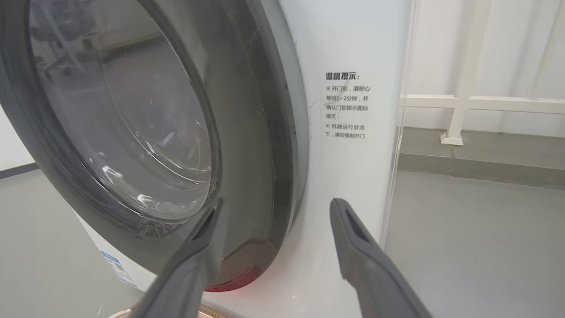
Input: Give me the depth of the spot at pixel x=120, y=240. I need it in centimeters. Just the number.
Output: 41.2
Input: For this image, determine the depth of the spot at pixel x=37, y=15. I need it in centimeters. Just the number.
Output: 29.7
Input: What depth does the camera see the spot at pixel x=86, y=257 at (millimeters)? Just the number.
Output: 766
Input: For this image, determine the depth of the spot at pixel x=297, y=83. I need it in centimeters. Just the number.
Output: 19.1
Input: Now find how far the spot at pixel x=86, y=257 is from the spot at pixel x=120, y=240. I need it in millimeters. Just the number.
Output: 536
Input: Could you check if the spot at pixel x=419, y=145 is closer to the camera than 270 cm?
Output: yes
